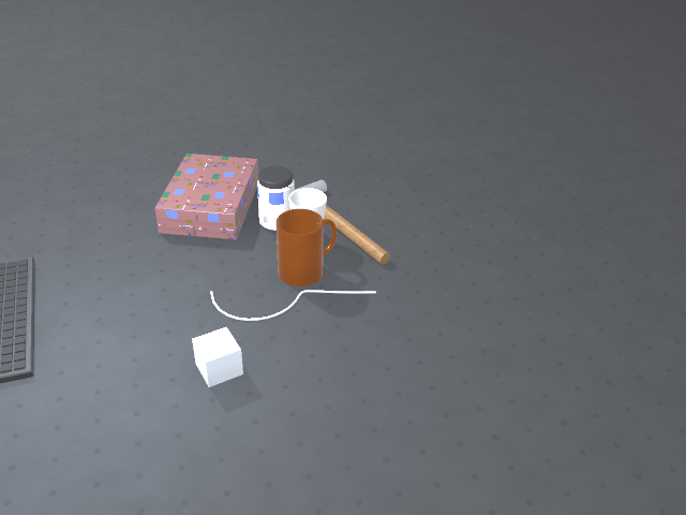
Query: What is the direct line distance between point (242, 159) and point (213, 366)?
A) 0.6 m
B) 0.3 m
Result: A) 0.6 m
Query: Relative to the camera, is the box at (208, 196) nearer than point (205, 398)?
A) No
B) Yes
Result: A) No
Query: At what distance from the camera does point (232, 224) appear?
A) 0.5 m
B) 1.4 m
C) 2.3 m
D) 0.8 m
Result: B) 1.4 m
